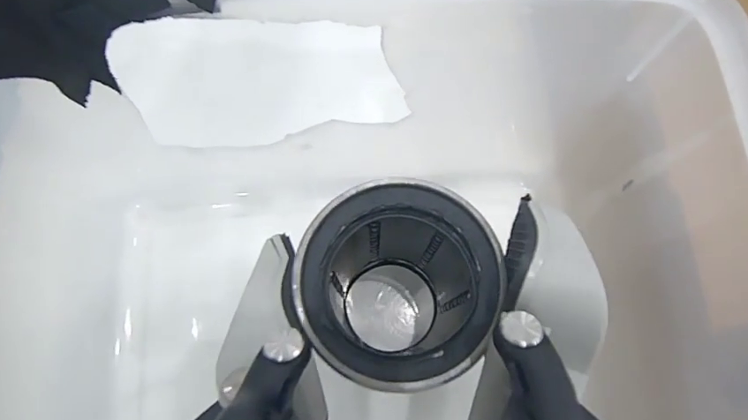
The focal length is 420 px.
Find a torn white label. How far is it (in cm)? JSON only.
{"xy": [263, 80], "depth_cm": 10.9}
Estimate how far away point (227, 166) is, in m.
0.165
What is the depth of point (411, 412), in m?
0.157
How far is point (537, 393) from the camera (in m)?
0.078
